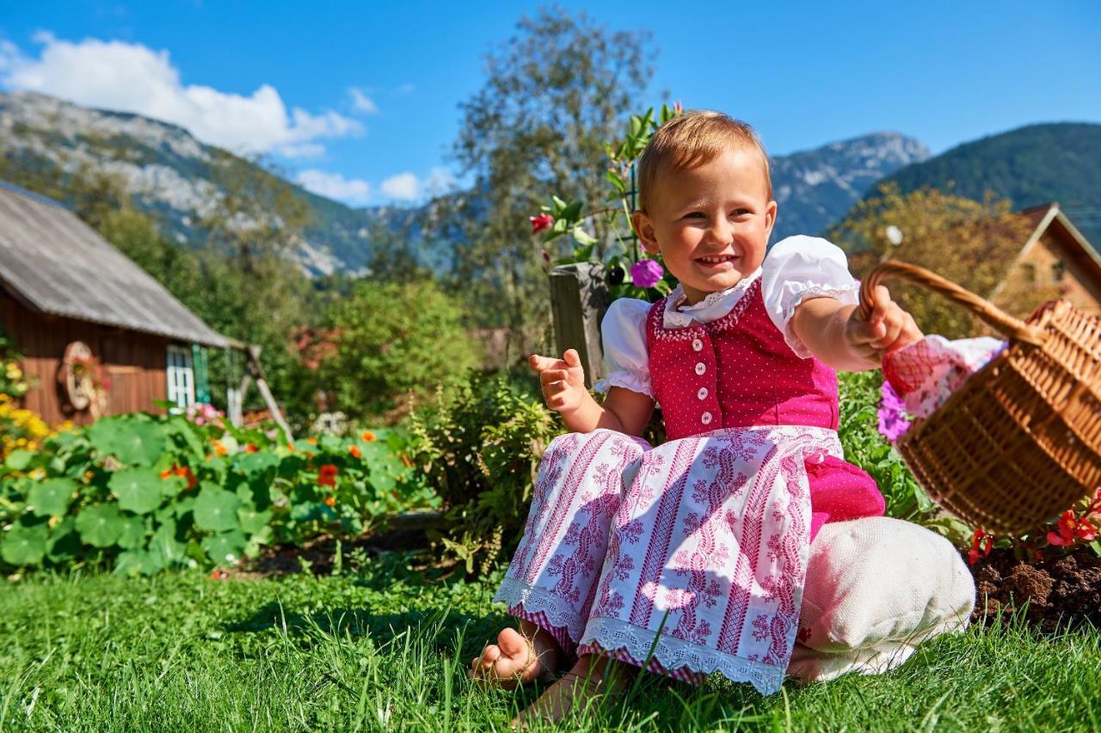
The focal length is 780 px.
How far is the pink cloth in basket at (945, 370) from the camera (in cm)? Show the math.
Edges: (906, 411), (993, 337)
Physical size ~ 17.7 cm
Apparent size = sqrt((993 - 906)**2 + (411 - 337)**2) = 114 px
Distance from the camera = focal length * physical size / apparent size = 780 * 17.7 / 114 = 121.1 cm
